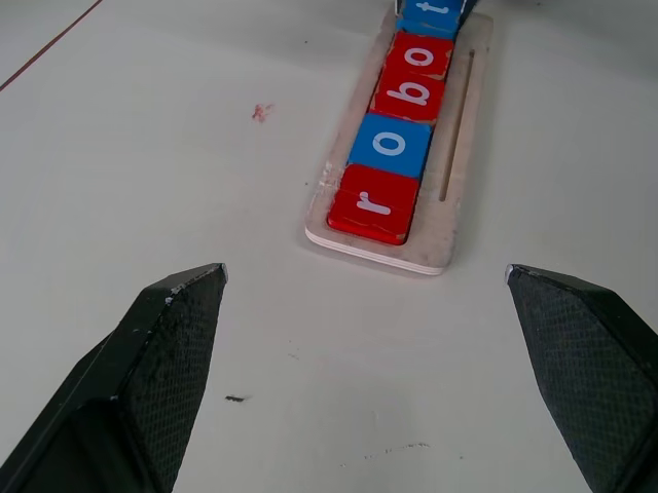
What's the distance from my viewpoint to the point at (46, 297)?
Roughly 14.8 centimetres.
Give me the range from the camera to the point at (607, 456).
Roughly 6.7 centimetres.
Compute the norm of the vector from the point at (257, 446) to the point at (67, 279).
Roughly 9.5 centimetres.
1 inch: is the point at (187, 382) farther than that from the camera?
Yes.
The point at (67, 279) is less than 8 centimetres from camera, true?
No.
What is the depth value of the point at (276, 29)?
Roughly 22.2 centimetres.
